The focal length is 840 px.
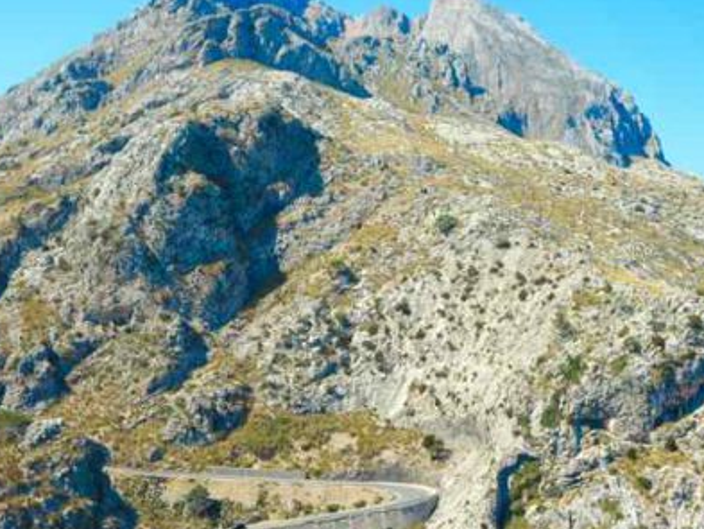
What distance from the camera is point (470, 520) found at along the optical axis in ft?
247

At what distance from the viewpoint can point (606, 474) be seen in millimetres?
75346

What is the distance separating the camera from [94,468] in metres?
43.9

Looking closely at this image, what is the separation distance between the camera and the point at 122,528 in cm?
4187

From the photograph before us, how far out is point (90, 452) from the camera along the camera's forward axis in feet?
146

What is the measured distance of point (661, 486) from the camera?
71.8m
